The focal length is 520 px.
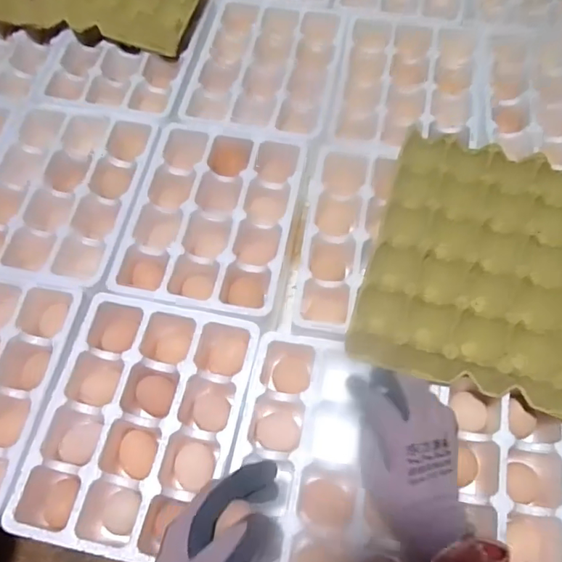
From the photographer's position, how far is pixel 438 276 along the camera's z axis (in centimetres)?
52.3

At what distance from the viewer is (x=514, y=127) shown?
0.677 m

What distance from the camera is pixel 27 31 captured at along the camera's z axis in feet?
2.558

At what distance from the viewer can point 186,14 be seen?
0.723 m

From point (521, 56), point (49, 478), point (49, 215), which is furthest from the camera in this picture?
point (521, 56)

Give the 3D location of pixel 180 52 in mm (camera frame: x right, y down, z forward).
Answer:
(-136, -308, 739)

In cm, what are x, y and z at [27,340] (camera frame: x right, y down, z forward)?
(-26.4, 6.3, 55.1)

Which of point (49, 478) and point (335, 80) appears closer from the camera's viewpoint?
point (49, 478)

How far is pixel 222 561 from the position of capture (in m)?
0.343

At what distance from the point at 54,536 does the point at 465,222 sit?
0.487 m

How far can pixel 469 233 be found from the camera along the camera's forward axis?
1.752 feet

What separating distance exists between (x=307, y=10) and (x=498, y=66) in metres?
0.275

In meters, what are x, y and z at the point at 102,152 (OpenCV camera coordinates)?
(-0.219, -0.155, 0.663)

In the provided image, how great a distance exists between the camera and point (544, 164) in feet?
1.865

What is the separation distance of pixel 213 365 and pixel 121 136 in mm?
329

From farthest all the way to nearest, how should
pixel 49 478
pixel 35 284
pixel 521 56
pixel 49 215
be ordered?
pixel 521 56
pixel 49 215
pixel 35 284
pixel 49 478

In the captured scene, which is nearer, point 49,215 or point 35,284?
point 35,284

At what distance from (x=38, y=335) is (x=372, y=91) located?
49.8 cm

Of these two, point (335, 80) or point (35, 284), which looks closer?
point (35, 284)

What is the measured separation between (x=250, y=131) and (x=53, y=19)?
34.2 cm

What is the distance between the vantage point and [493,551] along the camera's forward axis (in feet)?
1.191

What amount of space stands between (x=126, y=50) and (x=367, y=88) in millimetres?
334

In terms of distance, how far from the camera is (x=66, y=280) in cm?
59.3
